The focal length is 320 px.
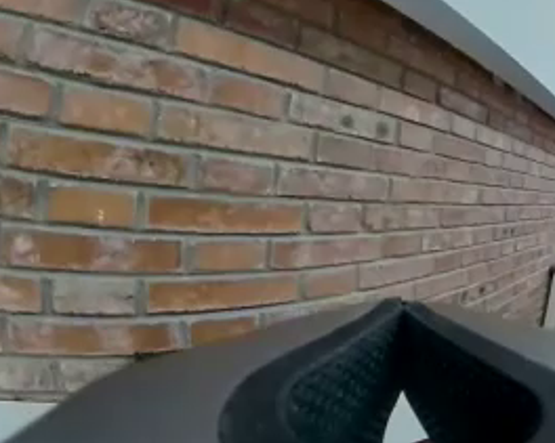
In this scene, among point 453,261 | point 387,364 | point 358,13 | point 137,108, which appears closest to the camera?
point 387,364

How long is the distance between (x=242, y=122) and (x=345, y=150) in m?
0.19

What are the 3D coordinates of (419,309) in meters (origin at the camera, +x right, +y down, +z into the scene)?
(0.045, 0.032, 0.101)

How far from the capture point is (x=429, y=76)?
1.945ft

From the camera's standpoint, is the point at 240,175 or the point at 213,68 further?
the point at 240,175

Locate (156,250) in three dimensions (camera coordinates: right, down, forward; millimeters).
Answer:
(-163, 42, 458)

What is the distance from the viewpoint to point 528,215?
3.113 ft

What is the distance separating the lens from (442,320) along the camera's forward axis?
9.3 cm

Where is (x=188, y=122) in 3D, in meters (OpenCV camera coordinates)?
(-0.125, -0.128, 0.436)

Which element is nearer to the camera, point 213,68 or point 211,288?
point 213,68

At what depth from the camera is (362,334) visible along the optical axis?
9.3 cm

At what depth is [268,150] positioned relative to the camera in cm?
49.0

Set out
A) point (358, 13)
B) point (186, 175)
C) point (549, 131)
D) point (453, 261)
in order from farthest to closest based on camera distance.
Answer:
point (549, 131)
point (453, 261)
point (358, 13)
point (186, 175)

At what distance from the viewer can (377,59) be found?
1.739 ft

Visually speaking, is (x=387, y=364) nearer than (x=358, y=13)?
Yes

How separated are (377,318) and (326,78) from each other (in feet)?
1.58

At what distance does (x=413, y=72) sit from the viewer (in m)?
0.57

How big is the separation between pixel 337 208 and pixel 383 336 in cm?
47.3

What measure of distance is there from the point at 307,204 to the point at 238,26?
0.982 feet

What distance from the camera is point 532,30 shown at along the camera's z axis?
0.53 meters

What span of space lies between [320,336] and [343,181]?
0.49 meters

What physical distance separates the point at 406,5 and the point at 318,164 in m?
0.33

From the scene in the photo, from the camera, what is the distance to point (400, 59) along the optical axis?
55.0cm
